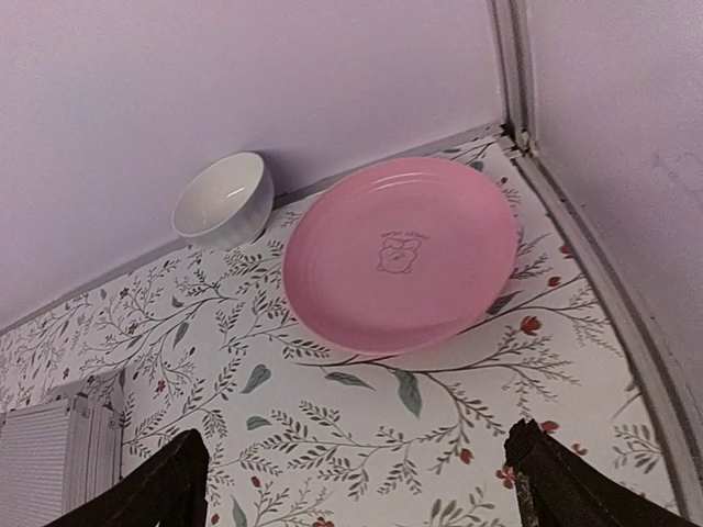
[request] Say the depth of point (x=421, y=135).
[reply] It's roughly 16.3 inches from the lens.
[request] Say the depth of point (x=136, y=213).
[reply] It's roughly 17.2 inches from the lens.
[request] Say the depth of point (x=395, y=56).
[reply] It's roughly 13.3 inches from the lens.
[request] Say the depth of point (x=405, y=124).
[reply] It's roughly 15.8 inches from the lens.
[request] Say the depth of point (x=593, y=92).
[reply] It's roughly 9.5 inches from the lens.
